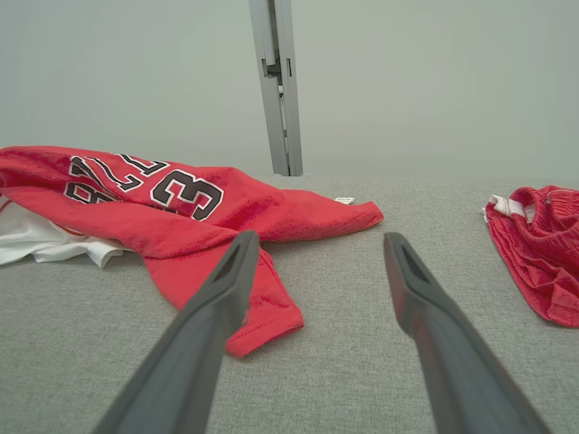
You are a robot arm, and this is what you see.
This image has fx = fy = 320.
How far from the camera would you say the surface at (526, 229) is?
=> ~0.275 meters.
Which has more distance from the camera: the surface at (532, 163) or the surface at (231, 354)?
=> The surface at (532, 163).
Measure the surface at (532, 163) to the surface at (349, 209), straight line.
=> ~0.616 meters.
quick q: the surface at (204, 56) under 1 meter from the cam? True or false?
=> True.
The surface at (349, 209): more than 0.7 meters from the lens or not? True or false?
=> False.
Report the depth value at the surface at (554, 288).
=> ~0.209 meters.
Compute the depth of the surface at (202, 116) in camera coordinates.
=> ~0.750 meters.
